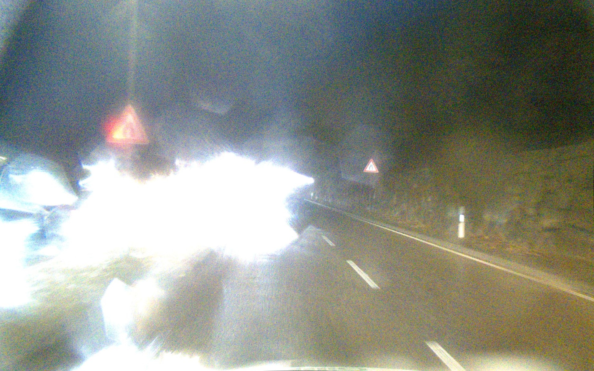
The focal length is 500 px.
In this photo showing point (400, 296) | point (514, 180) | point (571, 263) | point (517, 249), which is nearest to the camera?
point (400, 296)

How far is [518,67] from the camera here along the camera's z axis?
863 inches

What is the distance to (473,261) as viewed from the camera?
10.9 meters

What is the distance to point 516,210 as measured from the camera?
490 inches

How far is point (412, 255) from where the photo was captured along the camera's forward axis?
1175 centimetres

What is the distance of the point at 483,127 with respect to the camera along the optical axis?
23.3 meters

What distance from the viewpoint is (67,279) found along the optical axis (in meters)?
7.54

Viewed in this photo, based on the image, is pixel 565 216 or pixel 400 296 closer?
pixel 400 296

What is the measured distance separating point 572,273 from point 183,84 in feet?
26.6

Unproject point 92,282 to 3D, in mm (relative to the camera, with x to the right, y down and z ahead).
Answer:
(-3099, 1404, 7392)

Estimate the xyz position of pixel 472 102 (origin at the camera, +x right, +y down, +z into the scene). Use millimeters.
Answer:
(9934, -4441, 29144)

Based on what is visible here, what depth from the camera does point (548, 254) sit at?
34.2ft

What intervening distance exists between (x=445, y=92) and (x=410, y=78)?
37.6 feet

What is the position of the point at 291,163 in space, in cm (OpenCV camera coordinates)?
(-144, -250, 6715)

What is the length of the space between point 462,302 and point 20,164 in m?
54.6

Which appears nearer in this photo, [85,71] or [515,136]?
[85,71]

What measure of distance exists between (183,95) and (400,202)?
1565 cm

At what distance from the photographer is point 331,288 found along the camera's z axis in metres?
7.78

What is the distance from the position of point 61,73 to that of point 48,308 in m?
5.31

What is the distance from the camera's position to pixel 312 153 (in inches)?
2645

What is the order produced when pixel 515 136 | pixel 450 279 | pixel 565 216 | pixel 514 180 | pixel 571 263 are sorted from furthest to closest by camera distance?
pixel 515 136 > pixel 514 180 > pixel 565 216 > pixel 571 263 > pixel 450 279

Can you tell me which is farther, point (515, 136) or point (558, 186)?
point (515, 136)

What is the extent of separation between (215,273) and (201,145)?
276 centimetres
